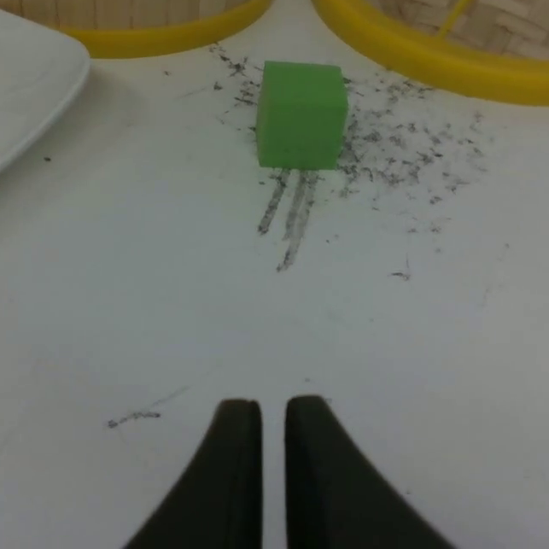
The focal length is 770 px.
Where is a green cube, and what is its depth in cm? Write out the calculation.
Pixel: (304, 95)
Endpoints: (298, 168), (306, 64)
Span in the image = √((306 - 298)² + (168 - 64)²) = 104 px
Actual span ≈ 4.5 cm
Depth = focal length × actual span / span in the image = 770 × 4.5 / 104 = 33.3 cm
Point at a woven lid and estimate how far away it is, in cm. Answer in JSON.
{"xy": [516, 18], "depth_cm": 41.1}
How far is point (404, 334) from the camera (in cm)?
27.9
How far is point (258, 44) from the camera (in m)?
0.42
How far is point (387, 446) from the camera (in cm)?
24.5
